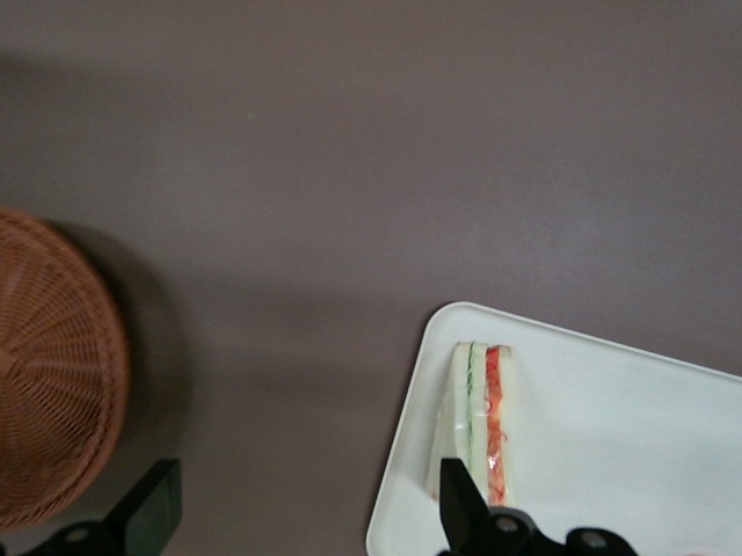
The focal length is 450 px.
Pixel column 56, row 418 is 0.8 inches above the tabletop.
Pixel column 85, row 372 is 0.8 inches above the tabletop.
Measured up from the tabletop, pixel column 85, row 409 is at 0.9 inches.
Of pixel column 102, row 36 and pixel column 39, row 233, pixel column 102, row 36 is lower.
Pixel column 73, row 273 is 1.9 inches above the tabletop.
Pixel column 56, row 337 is 0.8 inches above the tabletop.
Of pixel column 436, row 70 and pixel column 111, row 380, pixel column 436, row 70 is lower.
